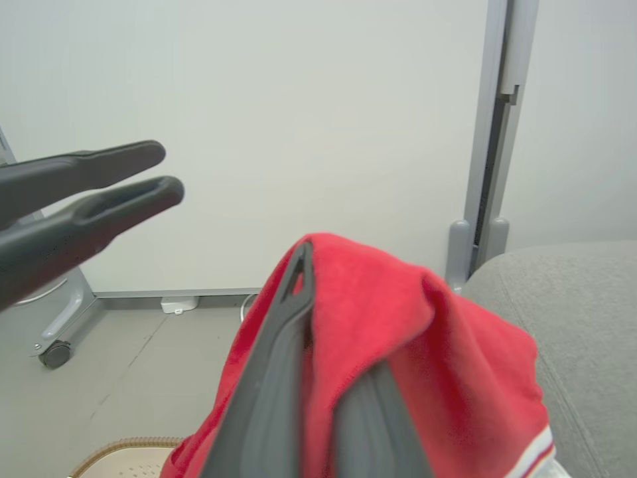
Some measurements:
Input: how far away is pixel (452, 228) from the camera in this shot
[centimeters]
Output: 69.8 centimeters
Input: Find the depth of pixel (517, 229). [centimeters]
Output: 69.3 centimeters
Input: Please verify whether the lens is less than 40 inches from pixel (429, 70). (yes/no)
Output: yes
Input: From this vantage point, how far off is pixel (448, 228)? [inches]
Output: 27.6 inches
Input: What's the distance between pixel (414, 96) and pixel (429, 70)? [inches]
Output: 1.9 inches
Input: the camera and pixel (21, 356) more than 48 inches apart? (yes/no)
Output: no
